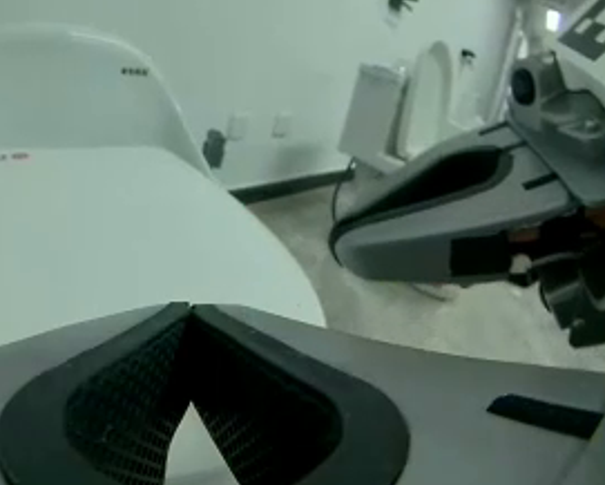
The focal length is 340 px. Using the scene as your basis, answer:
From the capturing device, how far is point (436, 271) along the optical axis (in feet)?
0.506

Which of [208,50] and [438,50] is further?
[438,50]

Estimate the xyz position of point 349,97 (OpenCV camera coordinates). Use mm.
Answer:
(265, -705, 1652)

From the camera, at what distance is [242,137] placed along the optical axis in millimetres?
1194

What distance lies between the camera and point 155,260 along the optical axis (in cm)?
32.2

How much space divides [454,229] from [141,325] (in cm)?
11.9

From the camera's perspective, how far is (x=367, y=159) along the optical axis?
1228 millimetres

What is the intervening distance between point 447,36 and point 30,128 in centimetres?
298.2

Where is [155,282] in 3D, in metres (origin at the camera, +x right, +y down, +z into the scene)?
(-0.133, 0.043, 0.303)

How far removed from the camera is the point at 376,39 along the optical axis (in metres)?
1.595

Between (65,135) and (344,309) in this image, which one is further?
(344,309)

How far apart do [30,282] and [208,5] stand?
2.947 feet

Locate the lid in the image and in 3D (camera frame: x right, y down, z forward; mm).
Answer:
(94,222), at (-214, -11, 315)

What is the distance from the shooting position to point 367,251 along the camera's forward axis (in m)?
0.162

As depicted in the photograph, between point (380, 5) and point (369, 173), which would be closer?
point (369, 173)

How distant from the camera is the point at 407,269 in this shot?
15.9cm

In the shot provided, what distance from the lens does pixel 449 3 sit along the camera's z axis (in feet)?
7.266

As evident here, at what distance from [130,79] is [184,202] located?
9.41 inches
